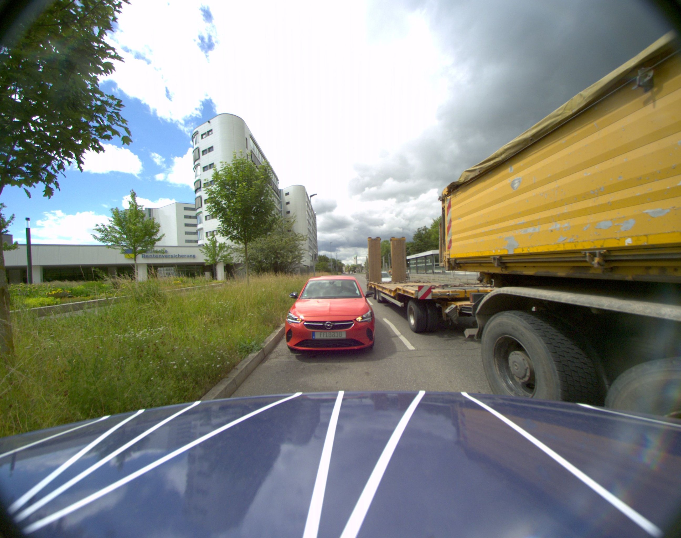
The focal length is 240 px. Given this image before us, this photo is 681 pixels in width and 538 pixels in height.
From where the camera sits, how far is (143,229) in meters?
15.8

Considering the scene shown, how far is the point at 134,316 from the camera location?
19.6ft

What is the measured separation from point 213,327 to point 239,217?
20.3 ft

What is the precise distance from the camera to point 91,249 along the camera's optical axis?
1191 inches

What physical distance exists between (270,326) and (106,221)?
16910 millimetres

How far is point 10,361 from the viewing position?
3.21 meters

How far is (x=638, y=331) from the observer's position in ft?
4.64

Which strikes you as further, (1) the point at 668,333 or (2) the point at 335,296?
(2) the point at 335,296

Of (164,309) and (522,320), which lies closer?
(522,320)

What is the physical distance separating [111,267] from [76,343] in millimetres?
46701

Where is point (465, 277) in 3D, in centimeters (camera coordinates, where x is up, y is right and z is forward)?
(-8, 162, 313)

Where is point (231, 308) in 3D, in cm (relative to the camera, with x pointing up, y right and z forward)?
(-102, -304, 656)

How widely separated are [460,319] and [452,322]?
7.0 inches

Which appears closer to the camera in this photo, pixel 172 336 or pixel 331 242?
pixel 172 336

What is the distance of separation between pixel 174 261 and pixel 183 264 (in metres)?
6.34

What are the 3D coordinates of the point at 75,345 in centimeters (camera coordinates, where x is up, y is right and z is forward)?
(-121, -434, 390)

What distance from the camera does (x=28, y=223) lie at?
18.2 m

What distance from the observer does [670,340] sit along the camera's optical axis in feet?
4.14

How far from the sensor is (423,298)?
5.02m

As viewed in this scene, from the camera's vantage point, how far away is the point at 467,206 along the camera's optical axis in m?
2.90

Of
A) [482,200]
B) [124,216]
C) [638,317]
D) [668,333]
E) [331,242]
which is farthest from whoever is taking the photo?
[331,242]

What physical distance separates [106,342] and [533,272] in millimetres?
6326

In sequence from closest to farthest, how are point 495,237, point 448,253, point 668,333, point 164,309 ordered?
point 668,333 → point 495,237 → point 448,253 → point 164,309
